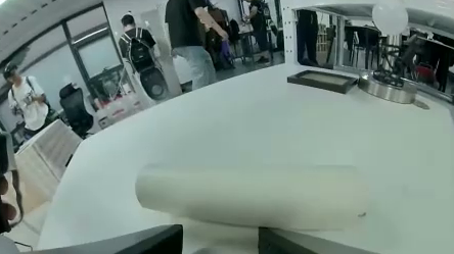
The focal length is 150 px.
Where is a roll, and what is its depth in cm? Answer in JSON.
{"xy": [288, 198], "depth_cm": 8.9}
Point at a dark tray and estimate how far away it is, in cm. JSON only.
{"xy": [331, 82], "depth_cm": 29.5}
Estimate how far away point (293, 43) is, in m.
0.518
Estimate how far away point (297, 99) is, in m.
0.271
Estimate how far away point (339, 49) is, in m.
0.736
